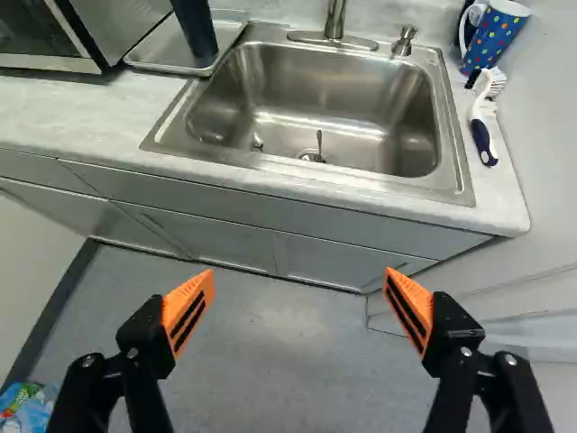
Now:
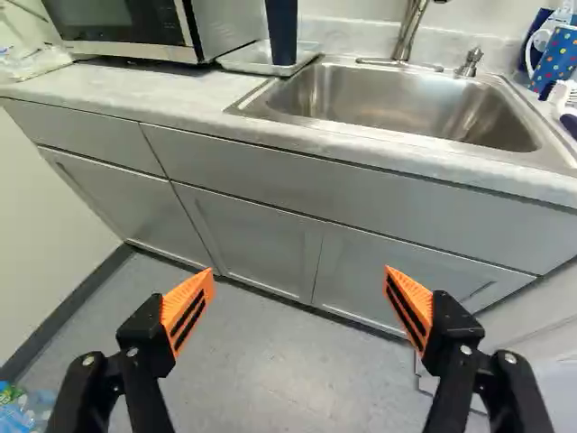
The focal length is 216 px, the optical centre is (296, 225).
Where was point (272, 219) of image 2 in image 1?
[221, 227]
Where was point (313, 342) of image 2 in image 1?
[283, 303]
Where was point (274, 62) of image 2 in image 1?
[191, 51]
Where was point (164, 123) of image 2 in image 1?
[82, 160]
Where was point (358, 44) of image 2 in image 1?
[289, 8]
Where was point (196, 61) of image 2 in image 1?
[99, 71]
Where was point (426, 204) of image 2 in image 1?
[342, 221]
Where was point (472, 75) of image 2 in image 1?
[407, 53]
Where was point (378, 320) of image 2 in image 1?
[334, 282]
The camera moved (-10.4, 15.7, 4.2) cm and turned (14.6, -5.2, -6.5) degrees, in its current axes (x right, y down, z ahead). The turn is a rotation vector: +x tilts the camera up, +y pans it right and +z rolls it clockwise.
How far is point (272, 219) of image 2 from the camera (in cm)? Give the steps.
Same point in image 1: (221, 227)
Lens distortion: small
Corrected for the turn = (221, 227) rotated by (-14.6, 5.2, 6.5) degrees = (238, 275)
Disparity in y = 275 - 219 = 56 px
Pixels from centre = 275 - 225 = 50 px
Depth = (focal length * move down - pixels from centre * move ahead) / disparity = (216 * 15.7 - 50 * 4.2) / 56 = (3391.2 - 210) / 56 = 3181.2 / 56 = 56.8 cm
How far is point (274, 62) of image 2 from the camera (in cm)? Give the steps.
Same point in image 1: (191, 51)
Lens distortion: small
Corrected for the turn = (191, 51) rotated by (-14.6, 5.2, 6.5) degrees = (241, 124)
Disparity in y = 124 - 62 = 62 px
Pixels from centre = 124 - 225 = -101 px
Depth = (focal length * move down - pixels from centre * move ahead) / disparity = (216 * 15.7 - (-101) * 4.2) / 62 = (3391.2 - (-424.2)) / 62 = 3815.4 / 62 = 61.5 cm
